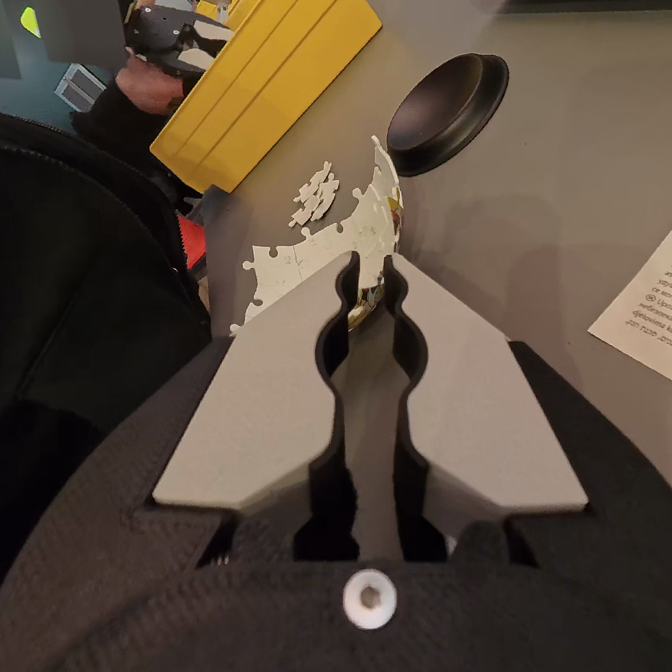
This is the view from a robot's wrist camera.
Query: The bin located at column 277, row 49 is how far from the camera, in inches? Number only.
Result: 16.6
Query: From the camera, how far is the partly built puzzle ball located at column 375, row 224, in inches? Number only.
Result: 8.8
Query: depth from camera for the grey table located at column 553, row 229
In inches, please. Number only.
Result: 6.6
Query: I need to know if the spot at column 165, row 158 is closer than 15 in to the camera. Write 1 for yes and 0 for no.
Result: 0
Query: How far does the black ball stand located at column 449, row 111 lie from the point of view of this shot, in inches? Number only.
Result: 9.3
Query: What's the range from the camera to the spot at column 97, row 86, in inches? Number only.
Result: 60.9
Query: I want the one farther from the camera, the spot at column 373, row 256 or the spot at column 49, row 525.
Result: spot at column 373, row 256
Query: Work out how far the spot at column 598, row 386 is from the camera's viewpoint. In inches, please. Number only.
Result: 5.2
